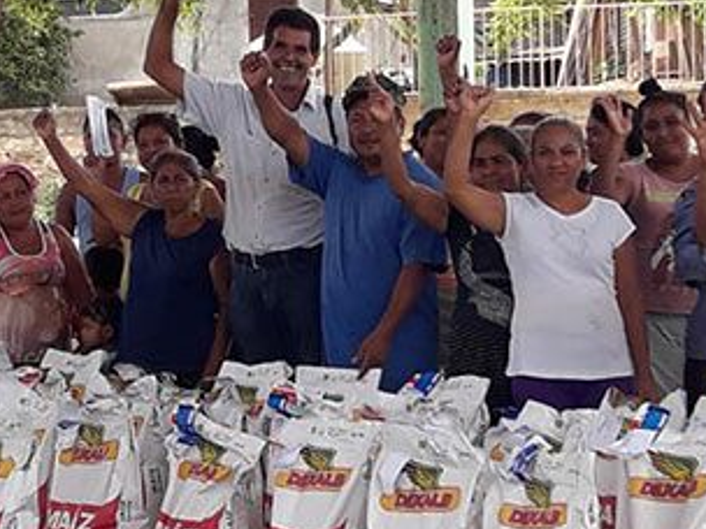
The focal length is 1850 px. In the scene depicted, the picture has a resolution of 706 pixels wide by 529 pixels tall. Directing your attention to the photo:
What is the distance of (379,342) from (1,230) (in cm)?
165

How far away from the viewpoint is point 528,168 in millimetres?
5310

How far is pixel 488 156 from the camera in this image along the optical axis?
555cm

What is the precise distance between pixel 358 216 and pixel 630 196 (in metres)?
0.84

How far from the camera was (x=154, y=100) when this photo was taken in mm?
16101

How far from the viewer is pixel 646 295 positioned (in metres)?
5.62

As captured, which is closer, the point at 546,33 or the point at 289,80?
the point at 289,80

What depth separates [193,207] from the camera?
20.5 feet

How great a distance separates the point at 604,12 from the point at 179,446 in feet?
49.3

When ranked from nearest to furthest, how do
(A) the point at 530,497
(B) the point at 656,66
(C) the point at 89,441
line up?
(A) the point at 530,497 → (C) the point at 89,441 → (B) the point at 656,66

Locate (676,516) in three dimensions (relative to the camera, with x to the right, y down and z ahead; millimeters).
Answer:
(768, 597, 4361)

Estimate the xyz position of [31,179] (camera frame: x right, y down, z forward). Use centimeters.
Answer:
(-113, -30, 655)

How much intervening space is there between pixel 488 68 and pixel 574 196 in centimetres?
1513

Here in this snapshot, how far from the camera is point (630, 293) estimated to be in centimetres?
507

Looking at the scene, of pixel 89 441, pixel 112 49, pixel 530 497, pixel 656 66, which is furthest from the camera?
pixel 112 49

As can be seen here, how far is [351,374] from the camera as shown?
17.1ft

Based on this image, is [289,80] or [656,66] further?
[656,66]

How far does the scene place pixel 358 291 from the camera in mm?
5641

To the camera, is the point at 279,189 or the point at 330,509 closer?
the point at 330,509

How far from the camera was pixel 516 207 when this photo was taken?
16.8 ft

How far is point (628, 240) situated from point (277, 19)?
155cm

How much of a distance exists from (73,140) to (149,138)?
48.0ft

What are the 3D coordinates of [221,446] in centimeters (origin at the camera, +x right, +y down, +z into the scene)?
(-34, 48, 486)
